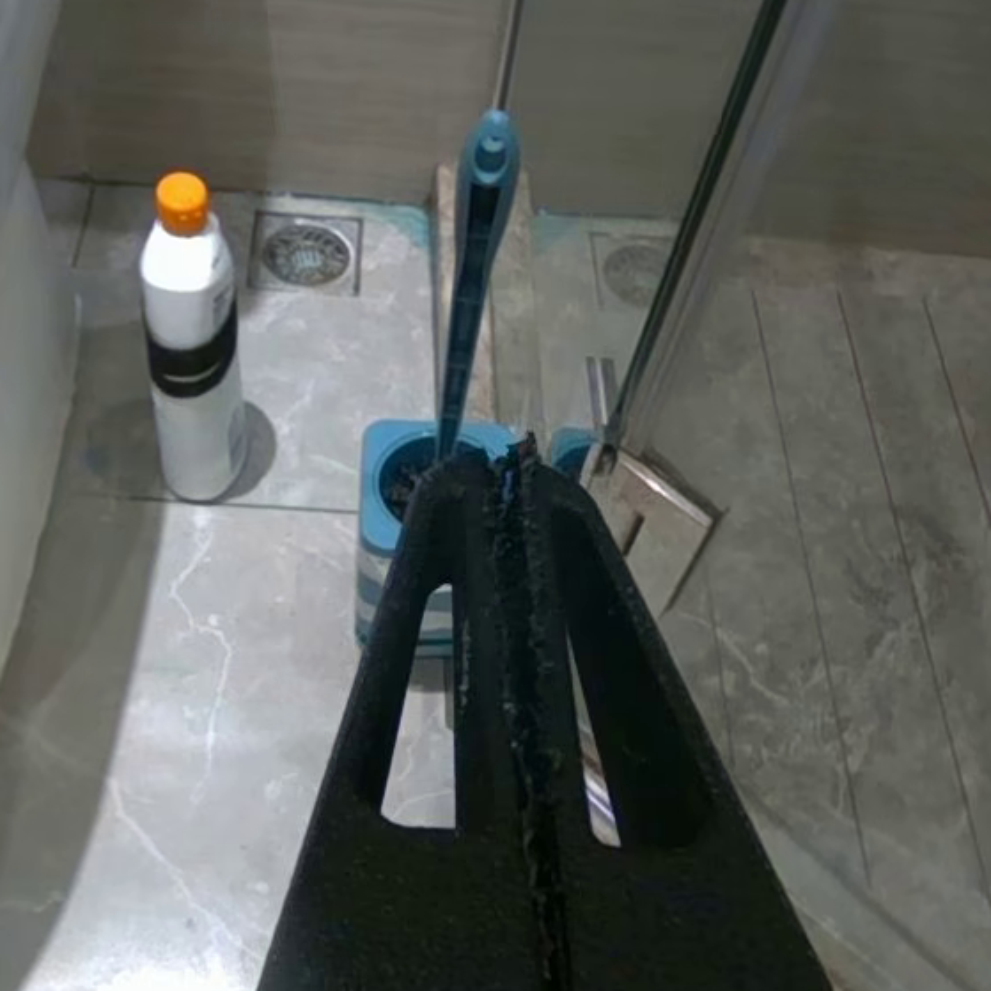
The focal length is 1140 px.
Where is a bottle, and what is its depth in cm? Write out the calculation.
Pixel: (188, 273)
Endpoints: (147, 340), (236, 333)
Span in the image = √((236 − 147)² + (340 − 333)²) = 89 px
Actual span ≈ 5.5 cm
Depth = focal length × actual span / span in the image = 1140 × 5.5 / 89 = 70.4 cm
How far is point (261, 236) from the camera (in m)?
0.967
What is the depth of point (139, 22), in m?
0.873
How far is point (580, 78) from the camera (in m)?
0.860
